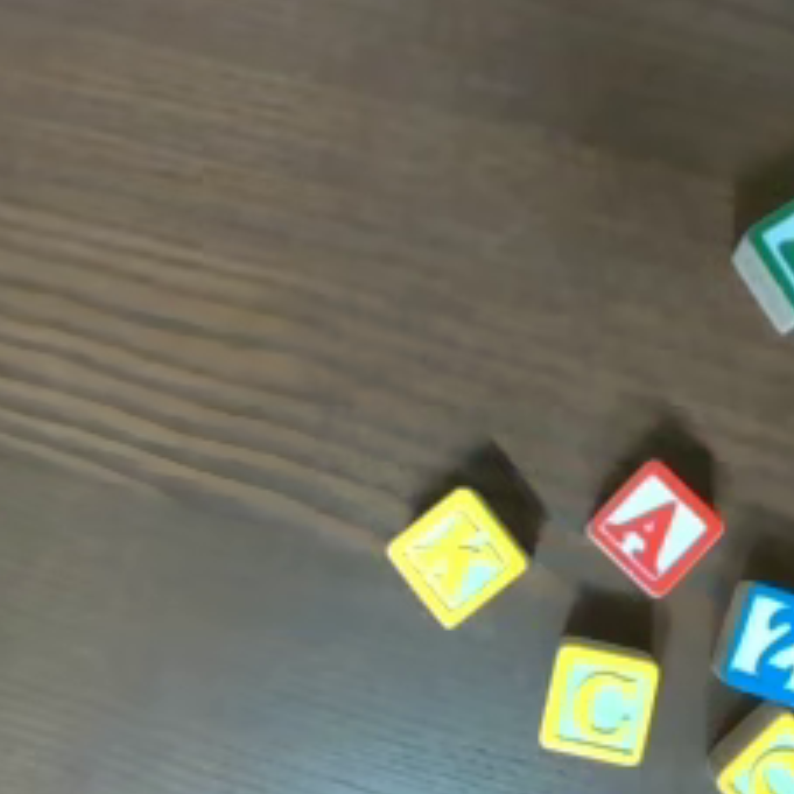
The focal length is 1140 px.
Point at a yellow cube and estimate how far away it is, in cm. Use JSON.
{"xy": [456, 557], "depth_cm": 32.7}
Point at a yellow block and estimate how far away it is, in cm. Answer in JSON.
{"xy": [785, 785], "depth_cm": 32.2}
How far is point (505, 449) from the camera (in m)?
0.358
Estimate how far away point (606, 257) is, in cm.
36.1
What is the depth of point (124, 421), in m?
0.362
